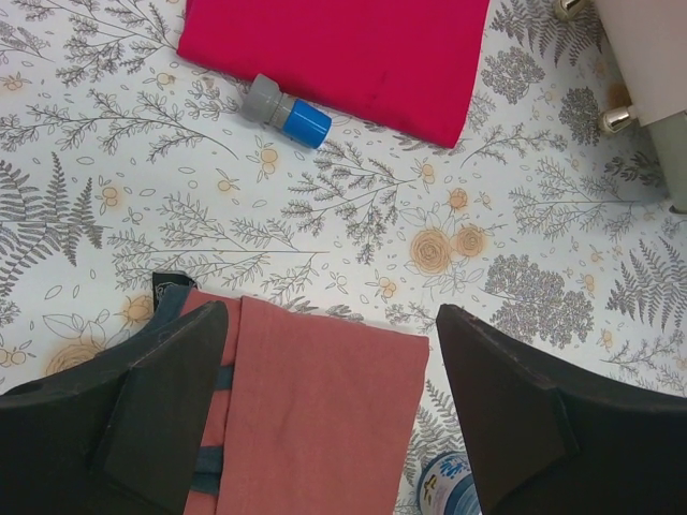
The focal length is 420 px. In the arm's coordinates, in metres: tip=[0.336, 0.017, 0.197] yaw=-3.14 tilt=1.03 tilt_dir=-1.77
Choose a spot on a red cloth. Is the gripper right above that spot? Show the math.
Red cloth: at (392, 63)
Going straight down, the gripper lands at: (264, 312)
Offset right in the picture: about 0.098 m
Offset up in the picture: about 0.206 m
Picture right, in the arm's axes = (cos(yaw), sin(yaw)) = (cos(-3.14), sin(-3.14)) = (-1.000, -0.002)
Picture up, in the arm's axes = (-sin(yaw), cos(yaw)) = (0.002, -1.000)
Move = offset right * picture right + offset up * picture up = 0.098 * (-1.000, -0.002) + 0.206 * (0.002, -1.000) = (-0.098, -0.206) m
Goal = tip + move = (0.336, 0.017) + (-0.098, -0.206) = (0.238, -0.189) m
Length of the move = sqrt((-0.098)^2 + (-0.206)^2) = 0.228 m
Lined up (within 0.02 m)? 0.228 >= 0.02, so no
